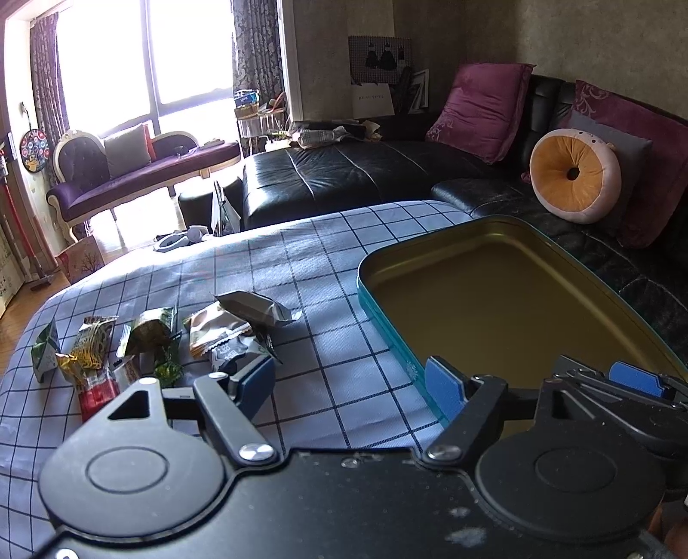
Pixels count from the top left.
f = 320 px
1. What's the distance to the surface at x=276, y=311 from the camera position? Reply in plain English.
It's about 24 centimeters away.
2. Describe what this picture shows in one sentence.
A robot gripper is over a table with a checked cloth, where small snack packets lie beside an empty metal tray, in a living room with a black leather sofa and a purple bench by a window.
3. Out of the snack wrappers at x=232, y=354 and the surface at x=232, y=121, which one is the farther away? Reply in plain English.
The surface at x=232, y=121, I'd say.
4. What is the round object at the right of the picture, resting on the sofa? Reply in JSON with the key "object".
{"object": "round donut-shaped cushion"}
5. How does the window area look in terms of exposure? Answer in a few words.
Overexposed, washed out to white
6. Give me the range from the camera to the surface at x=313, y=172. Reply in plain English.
It's 135 centimeters away.
